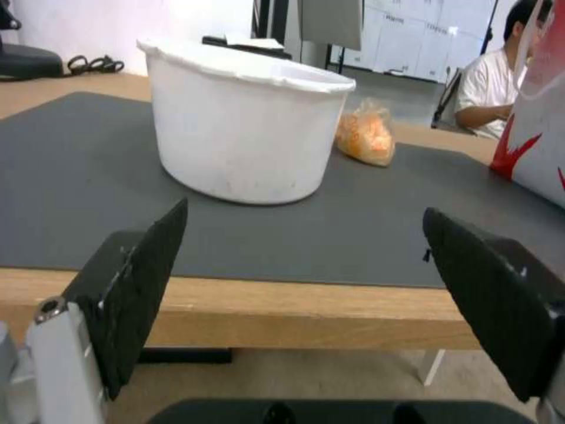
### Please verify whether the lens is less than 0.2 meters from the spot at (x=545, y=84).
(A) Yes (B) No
B

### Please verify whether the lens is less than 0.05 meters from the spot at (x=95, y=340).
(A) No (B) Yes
A

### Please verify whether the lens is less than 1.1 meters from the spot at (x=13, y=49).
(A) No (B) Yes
B

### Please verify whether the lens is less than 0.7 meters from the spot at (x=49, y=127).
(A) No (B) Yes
B

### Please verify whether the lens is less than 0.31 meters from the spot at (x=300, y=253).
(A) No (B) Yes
B

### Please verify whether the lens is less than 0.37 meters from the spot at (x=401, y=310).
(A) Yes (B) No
A

